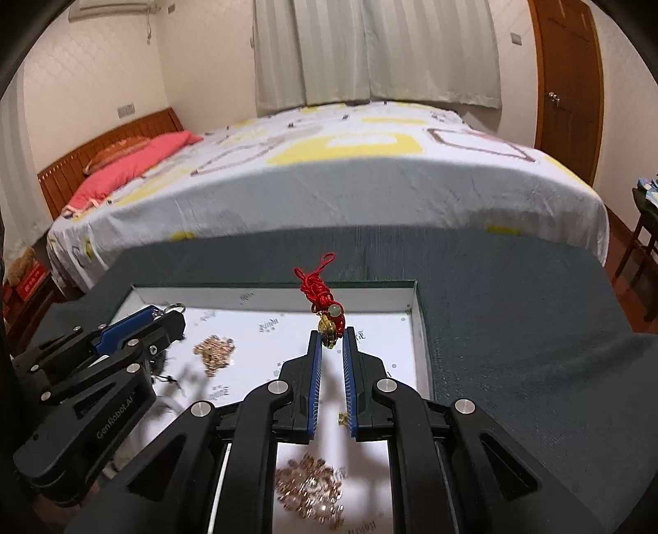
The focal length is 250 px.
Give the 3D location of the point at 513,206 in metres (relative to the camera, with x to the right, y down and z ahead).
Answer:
(0.270, -0.104, 0.295)

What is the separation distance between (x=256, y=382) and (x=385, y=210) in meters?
0.28

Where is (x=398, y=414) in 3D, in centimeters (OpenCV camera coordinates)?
(2.0, 4.1, 6.5)

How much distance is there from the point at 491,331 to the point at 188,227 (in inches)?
20.01

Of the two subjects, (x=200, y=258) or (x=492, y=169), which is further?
(x=200, y=258)

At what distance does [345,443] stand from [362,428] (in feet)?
0.31

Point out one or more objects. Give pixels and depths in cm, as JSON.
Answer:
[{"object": "tray", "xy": [415, 312], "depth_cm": 18.5}, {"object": "gold bead", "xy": [327, 329], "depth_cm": 12.0}, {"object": "dark cloth", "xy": [514, 312], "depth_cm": 19.5}]

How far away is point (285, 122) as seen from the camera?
0.97 m

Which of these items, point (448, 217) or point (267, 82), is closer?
point (448, 217)

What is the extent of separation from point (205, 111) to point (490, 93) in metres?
2.11

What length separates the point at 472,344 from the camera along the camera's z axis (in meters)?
0.18

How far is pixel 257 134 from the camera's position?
80.1 cm

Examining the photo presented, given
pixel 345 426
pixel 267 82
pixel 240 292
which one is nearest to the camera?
pixel 345 426

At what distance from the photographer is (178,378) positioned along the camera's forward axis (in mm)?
183

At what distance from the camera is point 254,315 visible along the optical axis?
22.9 centimetres

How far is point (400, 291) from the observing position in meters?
0.20

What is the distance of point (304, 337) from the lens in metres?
0.20

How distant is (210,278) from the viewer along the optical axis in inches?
12.37
